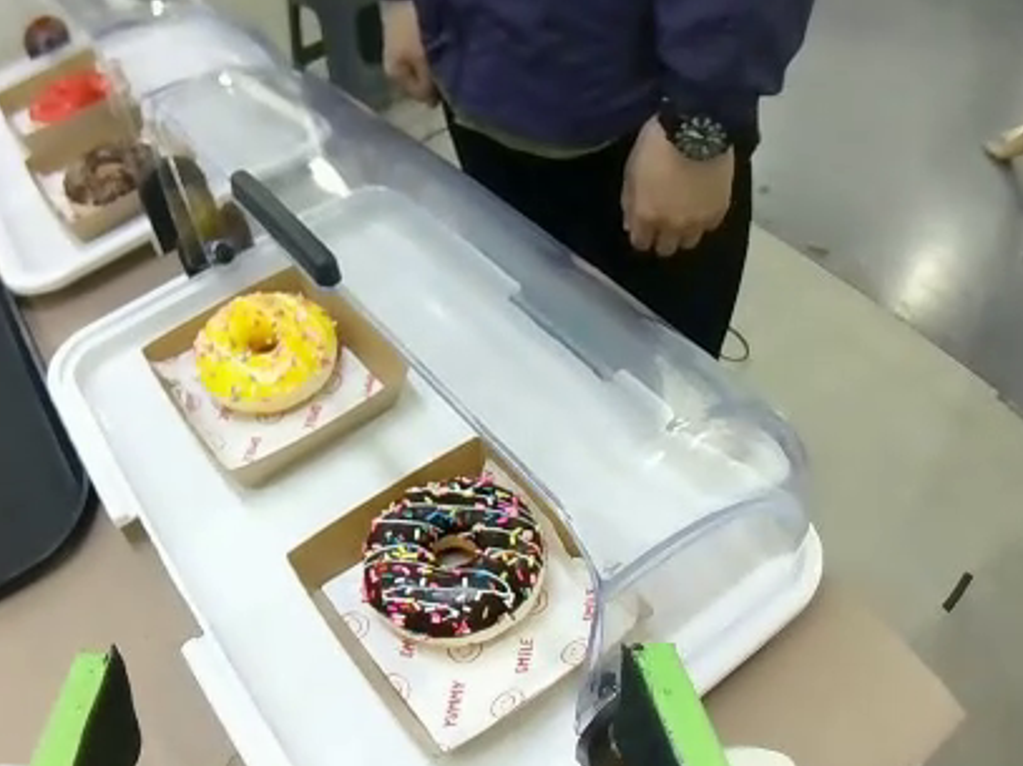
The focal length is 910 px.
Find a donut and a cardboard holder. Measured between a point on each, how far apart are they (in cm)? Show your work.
Donut: pixel (458, 551), depth ≈ 45.6 cm
Cardboard holder: pixel (358, 413), depth ≈ 54.8 cm
Difference in the image plane ≈ 8.9 cm
Depth difference = 54.8 − 45.6 = 9.2 cm
Distance = √(difference in the image plane² + depth difference²) = √(8.9² + 9.2²) = 12.8 cm
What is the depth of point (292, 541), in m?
0.51
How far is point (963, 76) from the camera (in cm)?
227.7
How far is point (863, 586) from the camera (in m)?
1.31
